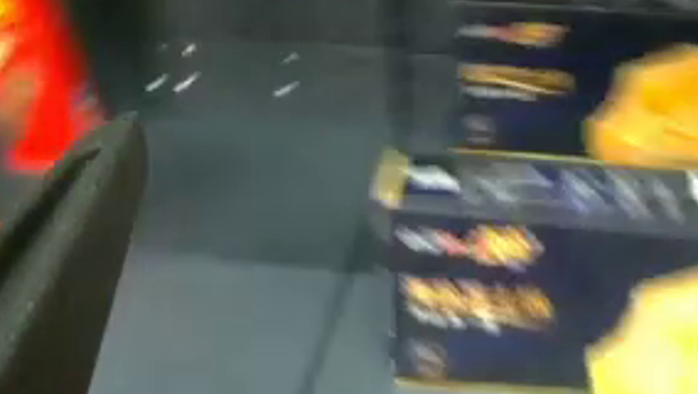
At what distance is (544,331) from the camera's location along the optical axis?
0.348 m

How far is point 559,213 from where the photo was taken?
0.314 meters

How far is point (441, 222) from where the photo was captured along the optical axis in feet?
1.060

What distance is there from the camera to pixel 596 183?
0.318 metres

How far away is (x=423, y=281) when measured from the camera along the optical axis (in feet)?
1.132

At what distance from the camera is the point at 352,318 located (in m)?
0.417

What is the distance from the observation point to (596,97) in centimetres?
35.1

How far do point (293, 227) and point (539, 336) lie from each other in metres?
0.164

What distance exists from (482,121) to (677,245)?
0.354 feet

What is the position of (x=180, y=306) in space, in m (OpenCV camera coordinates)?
(-0.088, 0.057, 0.434)

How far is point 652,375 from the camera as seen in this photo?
13.70 inches

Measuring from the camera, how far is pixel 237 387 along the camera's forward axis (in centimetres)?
39.0

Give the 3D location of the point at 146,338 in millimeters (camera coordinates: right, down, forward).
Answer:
(-102, 72, 419)

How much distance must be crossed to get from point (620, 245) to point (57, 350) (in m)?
0.258

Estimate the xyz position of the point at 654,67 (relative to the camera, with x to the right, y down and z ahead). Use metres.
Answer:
(0.133, -0.056, 0.337)
